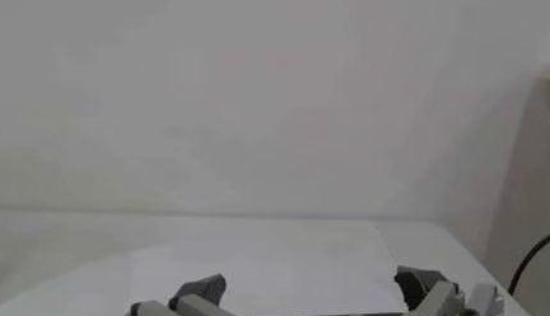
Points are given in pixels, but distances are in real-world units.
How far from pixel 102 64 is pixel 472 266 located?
516 mm

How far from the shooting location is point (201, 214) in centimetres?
60.0

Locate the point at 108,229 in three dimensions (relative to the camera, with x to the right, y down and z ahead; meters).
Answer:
(-0.210, 0.092, 0.534)

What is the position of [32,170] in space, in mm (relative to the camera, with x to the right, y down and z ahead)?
(-336, 17, 590)

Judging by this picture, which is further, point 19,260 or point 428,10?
point 428,10

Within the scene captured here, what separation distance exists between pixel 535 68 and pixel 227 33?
404 millimetres

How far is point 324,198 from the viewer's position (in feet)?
1.940

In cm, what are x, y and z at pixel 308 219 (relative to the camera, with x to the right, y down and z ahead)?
(4.8, 8.8, 59.1)

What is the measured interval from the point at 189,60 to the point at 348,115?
0.219 m

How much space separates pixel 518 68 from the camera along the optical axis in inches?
21.39

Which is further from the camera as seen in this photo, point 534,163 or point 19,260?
point 534,163

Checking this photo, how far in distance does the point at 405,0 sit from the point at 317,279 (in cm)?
35.8

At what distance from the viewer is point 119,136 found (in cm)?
57.7

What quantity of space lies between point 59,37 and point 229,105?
230mm

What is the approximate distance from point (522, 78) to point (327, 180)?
291 millimetres

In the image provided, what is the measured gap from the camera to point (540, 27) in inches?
20.89

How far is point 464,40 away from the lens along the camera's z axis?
53.7cm

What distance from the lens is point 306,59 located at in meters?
0.548

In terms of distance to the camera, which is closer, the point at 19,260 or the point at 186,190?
the point at 19,260

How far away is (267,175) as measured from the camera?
58.6cm

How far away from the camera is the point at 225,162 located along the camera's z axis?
58.2 centimetres
